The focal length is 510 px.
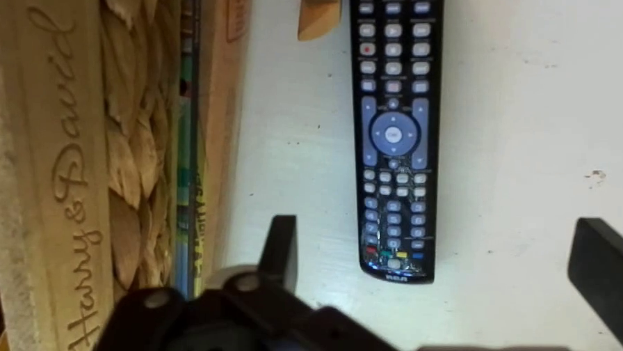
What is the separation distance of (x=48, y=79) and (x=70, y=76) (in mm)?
10

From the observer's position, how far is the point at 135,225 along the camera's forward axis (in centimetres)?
21.6

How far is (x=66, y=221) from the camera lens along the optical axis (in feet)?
0.55

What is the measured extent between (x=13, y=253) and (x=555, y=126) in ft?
0.89

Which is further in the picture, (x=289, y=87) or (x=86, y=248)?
(x=289, y=87)

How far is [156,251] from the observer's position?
258 millimetres

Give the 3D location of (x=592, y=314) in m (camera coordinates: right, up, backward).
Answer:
(0.193, -0.095, -0.340)

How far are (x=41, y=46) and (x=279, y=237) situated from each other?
0.08m

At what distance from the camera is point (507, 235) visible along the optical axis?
12.79 inches

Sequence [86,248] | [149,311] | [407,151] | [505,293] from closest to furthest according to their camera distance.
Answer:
[149,311] → [86,248] → [407,151] → [505,293]

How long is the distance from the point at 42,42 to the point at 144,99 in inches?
2.63

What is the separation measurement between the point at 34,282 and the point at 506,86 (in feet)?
0.81

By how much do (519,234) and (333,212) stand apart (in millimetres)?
121

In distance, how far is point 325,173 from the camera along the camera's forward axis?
1.066ft

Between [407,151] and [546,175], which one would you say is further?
[546,175]

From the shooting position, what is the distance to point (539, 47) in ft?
0.90

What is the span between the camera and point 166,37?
0.22 meters

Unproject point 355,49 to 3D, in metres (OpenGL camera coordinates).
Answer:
(0.022, 0.062, -0.253)

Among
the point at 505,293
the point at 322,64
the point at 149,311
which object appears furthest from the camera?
the point at 505,293

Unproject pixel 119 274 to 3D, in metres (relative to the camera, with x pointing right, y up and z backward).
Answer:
(-0.078, -0.041, -0.212)

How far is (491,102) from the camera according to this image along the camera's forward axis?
291 mm

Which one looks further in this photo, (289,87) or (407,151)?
(289,87)

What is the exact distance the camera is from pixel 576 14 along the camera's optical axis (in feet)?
0.87
